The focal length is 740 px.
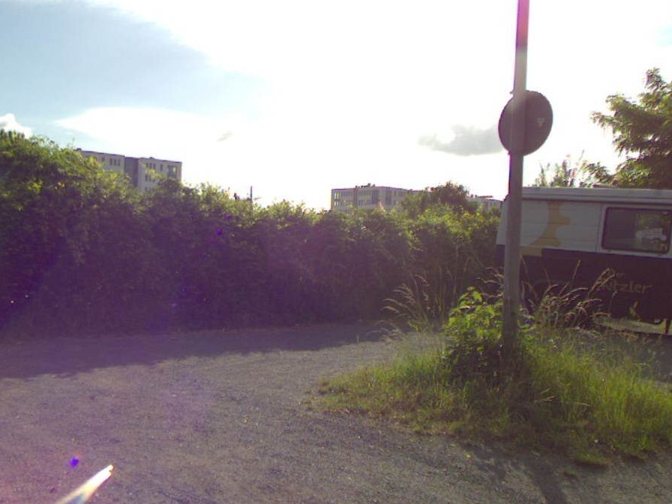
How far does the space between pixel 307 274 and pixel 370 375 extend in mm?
5759

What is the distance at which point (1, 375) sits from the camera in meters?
6.54

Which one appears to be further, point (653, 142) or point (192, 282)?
point (653, 142)

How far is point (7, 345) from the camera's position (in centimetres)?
794

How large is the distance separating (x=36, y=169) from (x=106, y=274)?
5.59 ft

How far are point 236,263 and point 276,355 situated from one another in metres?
3.31

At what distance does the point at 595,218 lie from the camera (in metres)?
15.5

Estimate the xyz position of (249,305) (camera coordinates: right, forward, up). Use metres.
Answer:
(-1.42, 11.98, -0.84)

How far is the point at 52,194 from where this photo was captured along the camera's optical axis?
31.0ft

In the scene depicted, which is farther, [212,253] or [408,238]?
[408,238]

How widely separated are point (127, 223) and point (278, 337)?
2.66 m

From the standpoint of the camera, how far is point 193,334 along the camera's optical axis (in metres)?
10.1

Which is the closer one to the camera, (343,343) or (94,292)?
(94,292)

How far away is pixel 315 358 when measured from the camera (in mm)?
8922

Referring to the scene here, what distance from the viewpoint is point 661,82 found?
1902 centimetres

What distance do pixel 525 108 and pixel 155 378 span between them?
14.0 feet

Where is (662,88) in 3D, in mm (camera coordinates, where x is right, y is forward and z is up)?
(7247, 18867, 3589)

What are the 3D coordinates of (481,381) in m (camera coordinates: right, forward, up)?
(1.30, 7.23, -1.15)

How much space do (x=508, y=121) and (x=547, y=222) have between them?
8652 millimetres

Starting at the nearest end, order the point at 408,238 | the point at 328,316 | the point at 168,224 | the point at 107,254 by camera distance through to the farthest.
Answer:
the point at 107,254, the point at 168,224, the point at 328,316, the point at 408,238

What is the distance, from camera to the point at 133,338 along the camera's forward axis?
9.25m

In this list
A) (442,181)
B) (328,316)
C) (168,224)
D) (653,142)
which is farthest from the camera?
(442,181)

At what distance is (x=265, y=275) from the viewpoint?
12.5m
